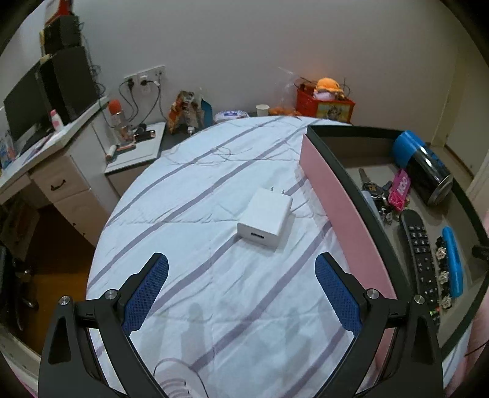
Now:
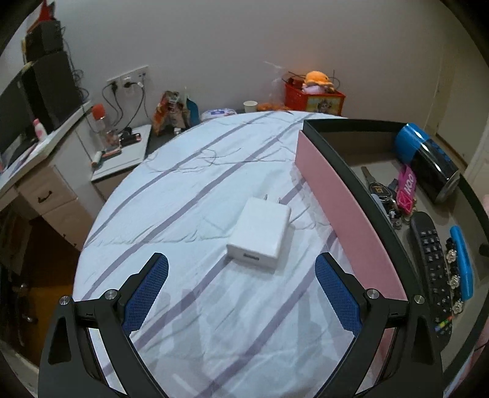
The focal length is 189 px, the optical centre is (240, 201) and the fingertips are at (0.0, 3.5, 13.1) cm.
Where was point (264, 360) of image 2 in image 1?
[263, 326]
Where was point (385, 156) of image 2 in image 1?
[383, 161]
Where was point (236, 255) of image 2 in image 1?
[245, 234]
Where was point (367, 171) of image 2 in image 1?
[363, 173]
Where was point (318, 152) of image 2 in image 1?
[319, 154]
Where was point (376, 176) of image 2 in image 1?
[372, 177]
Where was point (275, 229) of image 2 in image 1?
[278, 214]
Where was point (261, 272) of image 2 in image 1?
[264, 249]
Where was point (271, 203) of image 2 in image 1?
[276, 193]
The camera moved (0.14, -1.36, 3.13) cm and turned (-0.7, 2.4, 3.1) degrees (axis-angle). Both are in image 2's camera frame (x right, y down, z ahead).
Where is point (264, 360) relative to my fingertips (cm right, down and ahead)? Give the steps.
In image 1: (263, 326)
Lens distortion: too large to triangulate
Depth by eye: about 9.3 cm
Right of the camera: about 1.6 cm
Down from the camera: about 10.7 cm
Offset = (right, down, depth) - fingertips = (1.6, 10.7, 9.3) - (0.0, 3.5, 13.1) = (1.6, 7.2, -3.8) cm
Between the fingers? no
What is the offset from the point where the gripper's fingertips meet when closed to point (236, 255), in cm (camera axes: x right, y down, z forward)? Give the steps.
In image 1: (245, 234)
Lens distortion: too large to triangulate
Depth by eye: about 14.2 cm
Right of the camera = (x - centre x) * depth / focal length = (236 - 240) * 14.2 / 189 = -0.3 cm
Down from the camera = (y - centre y) * depth / focal length = (255 - 201) * 14.2 / 189 = 4.1 cm
Offset = (right, down, depth) - fingertips = (-0.3, 4.1, 14.2) - (0.0, 3.5, 13.1) = (-0.3, 0.6, 1.1) cm
Between the fingers? maybe
